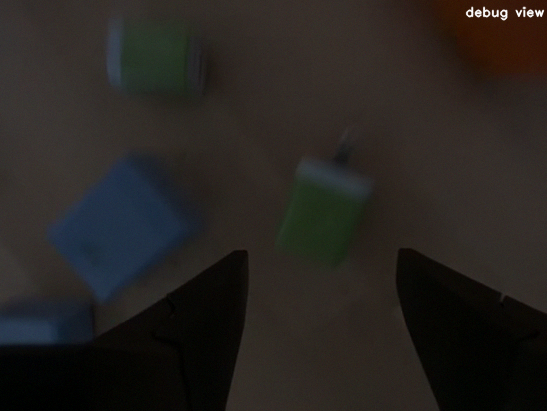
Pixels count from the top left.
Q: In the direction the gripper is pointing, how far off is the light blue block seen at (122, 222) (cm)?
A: 4.9 centimeters.
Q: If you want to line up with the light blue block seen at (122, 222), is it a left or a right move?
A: Left.
